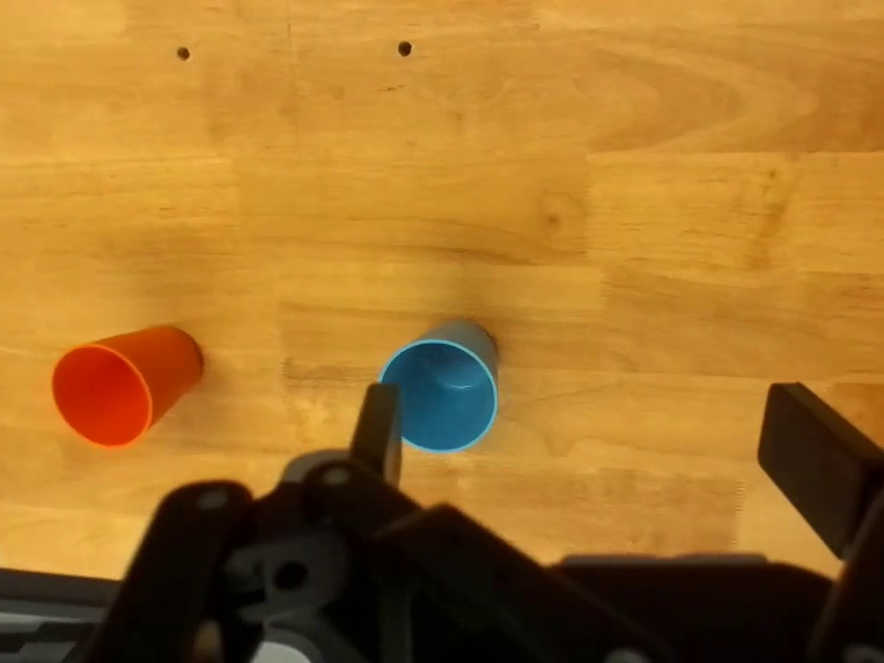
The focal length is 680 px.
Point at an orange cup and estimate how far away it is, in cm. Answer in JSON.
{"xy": [122, 392], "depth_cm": 52.5}
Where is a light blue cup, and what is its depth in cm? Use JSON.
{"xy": [441, 369], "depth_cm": 50.6}
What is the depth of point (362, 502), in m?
0.107
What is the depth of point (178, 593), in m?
0.086
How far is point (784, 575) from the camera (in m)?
0.094
